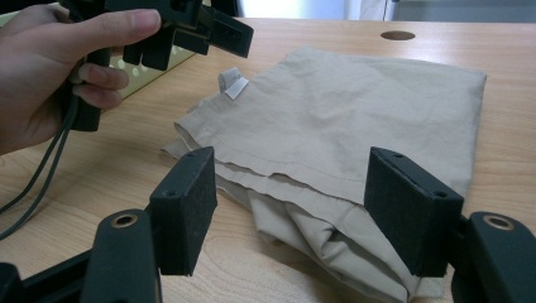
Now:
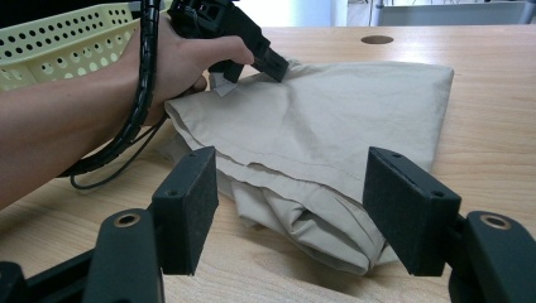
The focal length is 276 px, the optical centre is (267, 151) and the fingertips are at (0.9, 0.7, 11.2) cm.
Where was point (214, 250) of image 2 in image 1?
[230, 256]
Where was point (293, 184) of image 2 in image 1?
[323, 201]
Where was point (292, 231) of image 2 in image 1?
[323, 255]
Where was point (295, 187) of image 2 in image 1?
[325, 204]
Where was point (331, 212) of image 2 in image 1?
[368, 238]
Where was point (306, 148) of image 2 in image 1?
[335, 159]
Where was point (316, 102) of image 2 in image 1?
[341, 104]
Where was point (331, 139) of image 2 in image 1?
[362, 149]
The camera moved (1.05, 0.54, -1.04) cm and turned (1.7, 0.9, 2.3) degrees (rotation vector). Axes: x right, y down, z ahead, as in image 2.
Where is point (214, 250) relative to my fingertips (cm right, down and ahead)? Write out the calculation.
In image 1: (230, 256)
Lens distortion: small
Without the rotation = (230, 256) rotated by (-1.7, -0.9, -2.3) degrees = (230, 267)
Parallax in y = 267 − 250 = 17 px
Pixels from centre = 267 − 151 = 116 px
Depth = (focal length × move down − pixels from centre × move ahead) / parallax = (276 × 0.54 − 116 × (-1.04)) / 17 = (149.04 − (-120.64)) / 17 = 269.68 / 17 = 15.9 cm
Right of the camera = (x − centre x) × depth / focal length = (214 − 267) × 15.9 / 276 = -3.1 cm
Down from the camera = (y − centre y) × depth / focal length = (250 − 151) × 15.9 / 276 = 5.7 cm
Offset = (right, down, depth) − fingertips = (-3.1, 5.7, 15.9) − (0.9, 0.7, 11.2) = (-4.0, 5.0, 4.7) cm
Would the fingertips close on that exact spot? no
